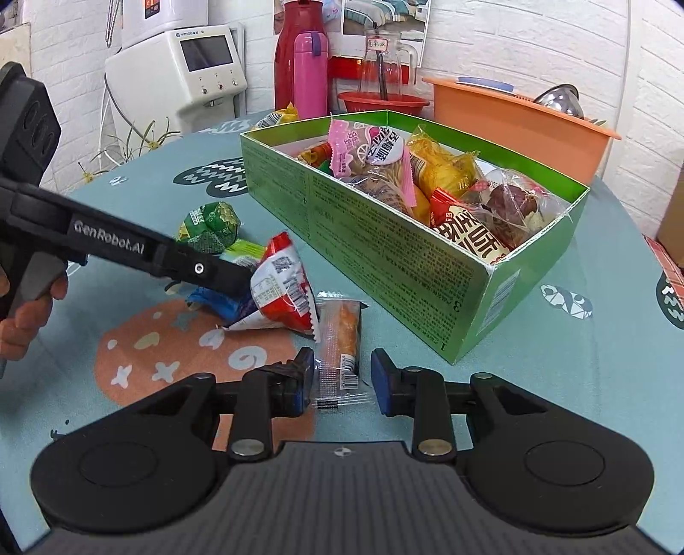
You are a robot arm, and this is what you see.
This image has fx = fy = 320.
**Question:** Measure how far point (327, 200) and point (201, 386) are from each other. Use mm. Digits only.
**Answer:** 148

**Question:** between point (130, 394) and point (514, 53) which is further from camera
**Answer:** point (514, 53)

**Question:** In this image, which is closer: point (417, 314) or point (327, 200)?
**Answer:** point (417, 314)

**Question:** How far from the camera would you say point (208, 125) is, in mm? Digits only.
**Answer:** 737

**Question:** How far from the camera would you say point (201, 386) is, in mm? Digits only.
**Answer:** 78

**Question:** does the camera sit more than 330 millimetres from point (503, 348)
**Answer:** No

